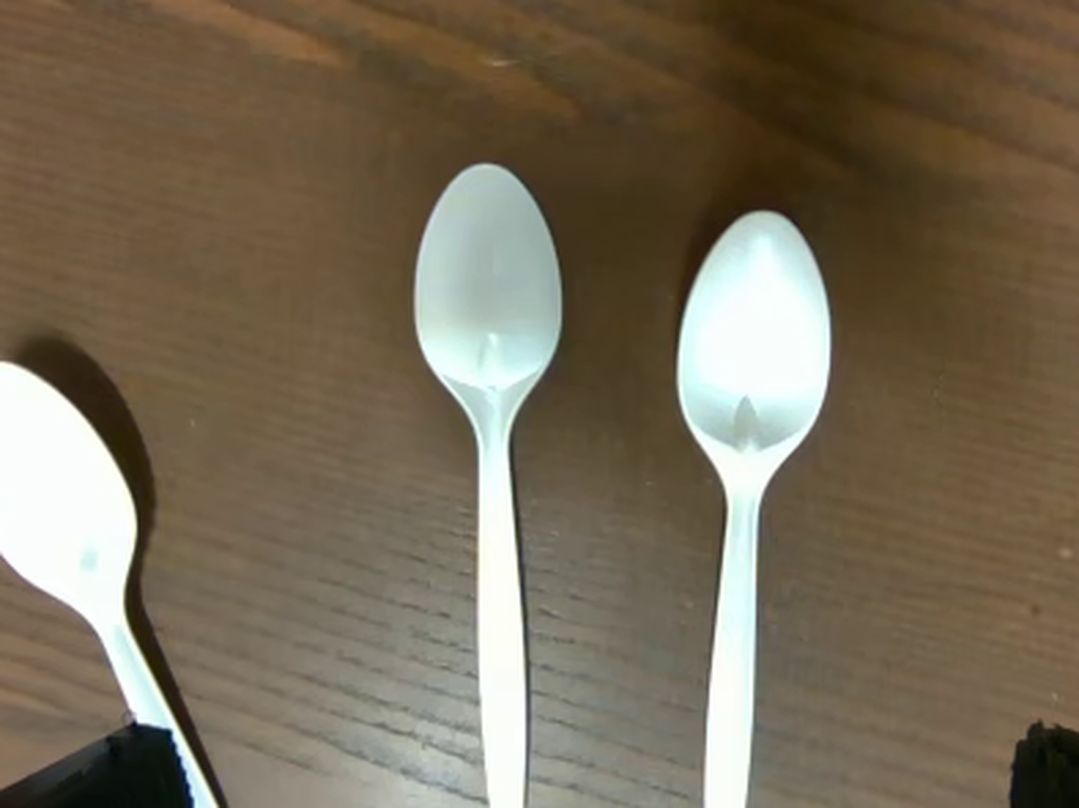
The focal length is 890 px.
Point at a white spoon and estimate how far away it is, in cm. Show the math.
Location: (486, 258)
Opposite edges: (488, 165), (488, 803)
Span in the image = 803 - 165 = 638 px
Real span ~ 16.6 cm
Depth = focal length * real span / span in the image = 890 * 16.6 / 638 = 23.2 cm
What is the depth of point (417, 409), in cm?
23.2
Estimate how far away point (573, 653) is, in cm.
23.2
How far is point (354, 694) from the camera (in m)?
0.23
